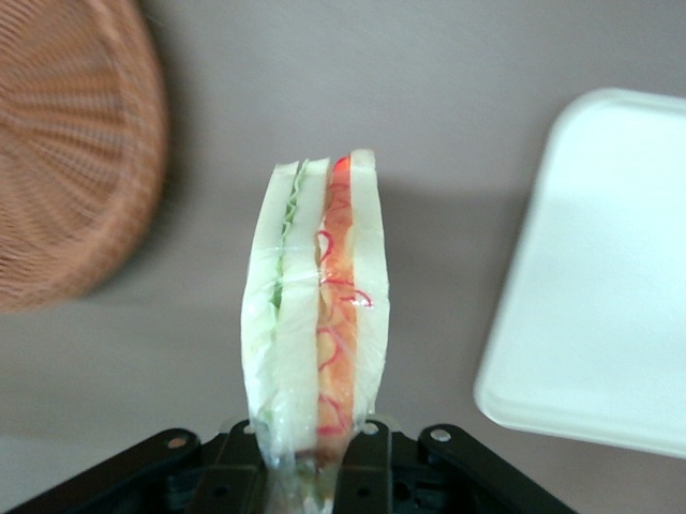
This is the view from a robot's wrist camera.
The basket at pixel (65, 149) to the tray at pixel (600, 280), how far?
0.406m.
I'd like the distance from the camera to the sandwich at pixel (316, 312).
0.131m.
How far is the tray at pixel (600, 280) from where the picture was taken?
0.313m.
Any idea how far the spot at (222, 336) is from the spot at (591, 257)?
0.300m.
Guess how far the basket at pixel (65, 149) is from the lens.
0.297m.
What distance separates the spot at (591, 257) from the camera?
0.308m.
